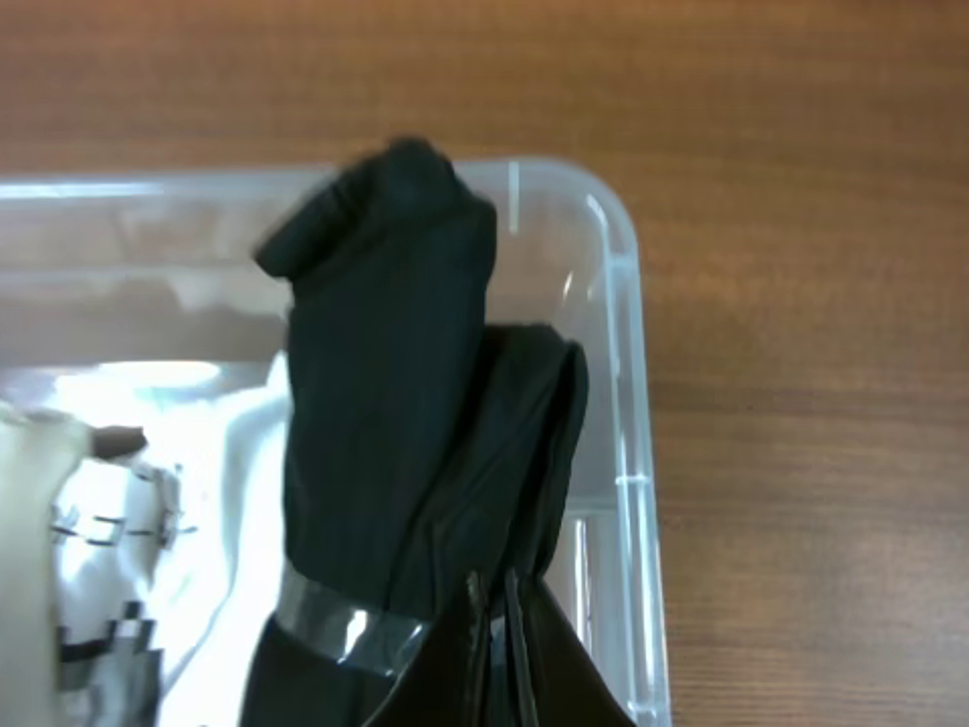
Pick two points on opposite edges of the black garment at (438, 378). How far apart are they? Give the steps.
True span ≈ 7.1 cm
Endpoints: (293, 394), (584, 364)
Span in pixels = √((584 − 293)² + (394 − 364)²) = 293 px
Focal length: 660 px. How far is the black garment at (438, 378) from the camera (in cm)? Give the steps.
Depth = focal length × true span ÷ span in pixels = 660 × 7.1 ÷ 293 = 16.0 cm
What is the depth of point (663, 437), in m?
0.299
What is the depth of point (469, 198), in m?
0.160
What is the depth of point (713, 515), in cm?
29.0
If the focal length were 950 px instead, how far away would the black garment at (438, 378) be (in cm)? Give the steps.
Depth = focal length × true span ÷ span in pixels = 950 × 7.1 ÷ 293 = 23.0 cm
